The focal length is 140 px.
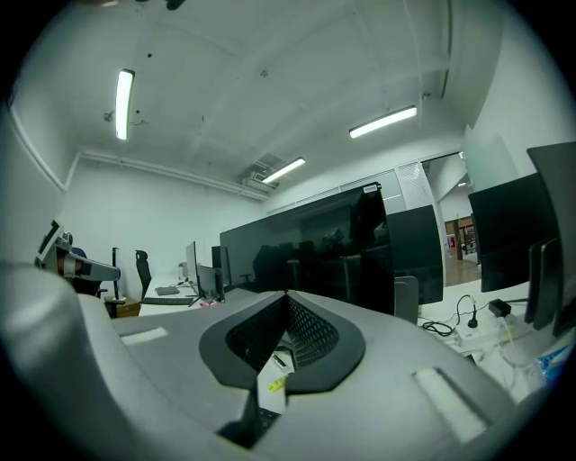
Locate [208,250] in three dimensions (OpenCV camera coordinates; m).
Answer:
(-1.861, 0.544, 2.867)

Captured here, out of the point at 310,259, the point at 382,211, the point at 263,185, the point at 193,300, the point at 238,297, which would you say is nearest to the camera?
the point at 382,211

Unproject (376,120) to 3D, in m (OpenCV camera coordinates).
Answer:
(1.331, -1.621, 1.521)

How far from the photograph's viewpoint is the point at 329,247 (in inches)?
10.19

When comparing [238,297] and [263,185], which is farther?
[263,185]

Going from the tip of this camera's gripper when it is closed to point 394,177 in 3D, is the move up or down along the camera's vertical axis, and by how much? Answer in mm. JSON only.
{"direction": "up", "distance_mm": 978}

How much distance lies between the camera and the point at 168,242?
2228 millimetres

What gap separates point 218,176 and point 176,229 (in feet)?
5.616

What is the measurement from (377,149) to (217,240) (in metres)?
4.092

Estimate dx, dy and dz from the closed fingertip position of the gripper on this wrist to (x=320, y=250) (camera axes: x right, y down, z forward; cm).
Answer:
(7.3, -0.5, 16.4)

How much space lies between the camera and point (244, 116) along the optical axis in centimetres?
204.2

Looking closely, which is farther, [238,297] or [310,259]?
[238,297]

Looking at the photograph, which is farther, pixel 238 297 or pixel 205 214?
pixel 205 214

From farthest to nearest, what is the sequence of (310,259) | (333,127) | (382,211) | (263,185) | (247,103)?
(263,185) → (333,127) → (247,103) → (310,259) → (382,211)

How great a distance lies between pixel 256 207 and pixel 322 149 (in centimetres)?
257.1

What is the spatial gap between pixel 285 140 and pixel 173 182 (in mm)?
2767

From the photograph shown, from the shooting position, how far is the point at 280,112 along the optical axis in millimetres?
2099

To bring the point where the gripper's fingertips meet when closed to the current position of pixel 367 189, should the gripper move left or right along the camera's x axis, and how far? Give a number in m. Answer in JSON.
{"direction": "right", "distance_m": 0.143}

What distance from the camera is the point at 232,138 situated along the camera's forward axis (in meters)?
2.502

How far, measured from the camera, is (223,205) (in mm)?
3373

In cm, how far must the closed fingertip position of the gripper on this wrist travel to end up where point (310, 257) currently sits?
18.8

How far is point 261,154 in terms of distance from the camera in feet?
9.609

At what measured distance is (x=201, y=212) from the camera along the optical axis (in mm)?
2878

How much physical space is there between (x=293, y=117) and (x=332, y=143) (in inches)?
44.38

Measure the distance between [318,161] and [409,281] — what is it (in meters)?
3.332

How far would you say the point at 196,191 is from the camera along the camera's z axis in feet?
9.379

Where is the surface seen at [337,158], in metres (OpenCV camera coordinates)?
(1.110, -1.560, 2.767)
